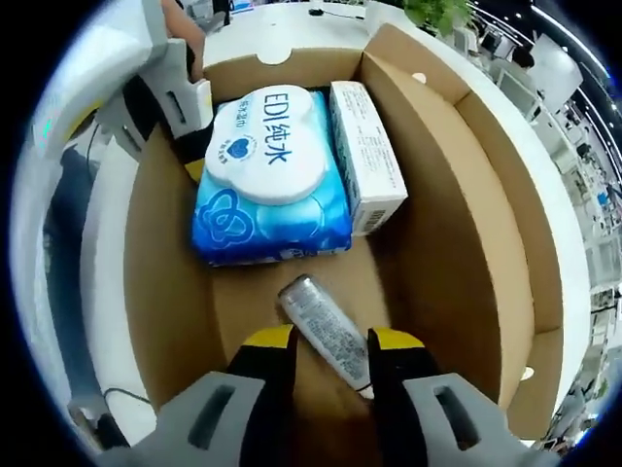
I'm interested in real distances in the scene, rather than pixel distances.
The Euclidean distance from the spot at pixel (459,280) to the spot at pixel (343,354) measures 0.075 m.
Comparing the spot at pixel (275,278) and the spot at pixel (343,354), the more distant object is the spot at pixel (275,278).
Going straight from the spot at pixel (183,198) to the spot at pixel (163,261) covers 0.050 m.
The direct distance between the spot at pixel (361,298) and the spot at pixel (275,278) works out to 0.066 m.
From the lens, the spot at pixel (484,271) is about 0.070 m away.
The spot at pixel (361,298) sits 0.149 m from the camera.
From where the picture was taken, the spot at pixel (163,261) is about 0.087 m away.
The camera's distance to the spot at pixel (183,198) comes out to 0.116 m.
